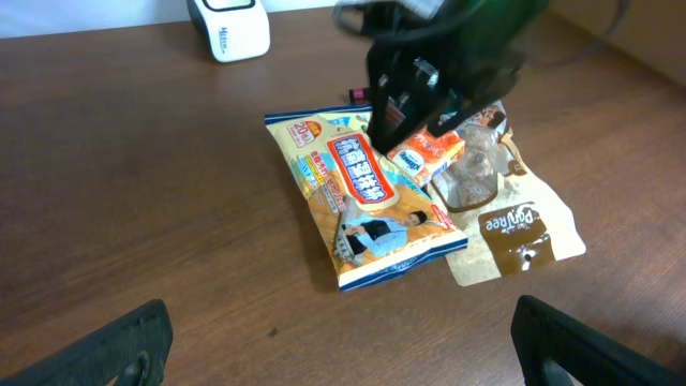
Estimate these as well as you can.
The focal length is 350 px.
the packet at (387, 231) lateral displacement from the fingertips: Right: 4.2 cm
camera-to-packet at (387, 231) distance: 32.8 cm
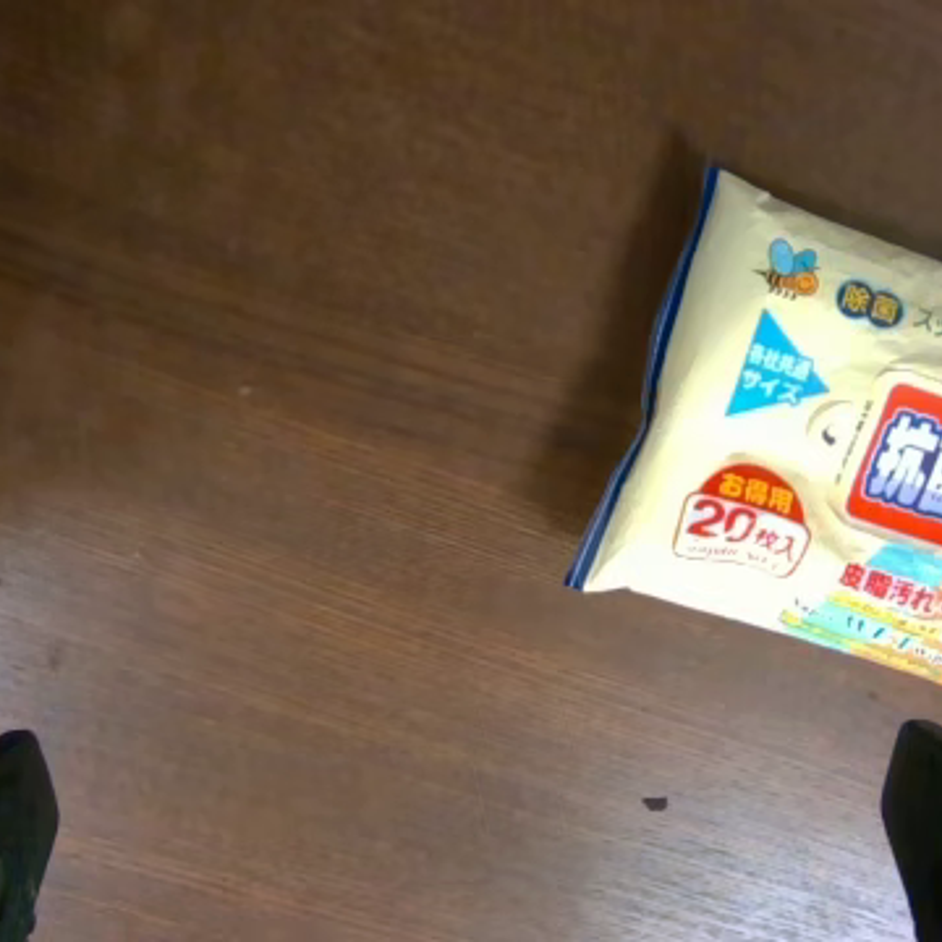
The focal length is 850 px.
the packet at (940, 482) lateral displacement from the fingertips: Right: 14.1 cm
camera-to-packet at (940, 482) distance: 25.4 cm
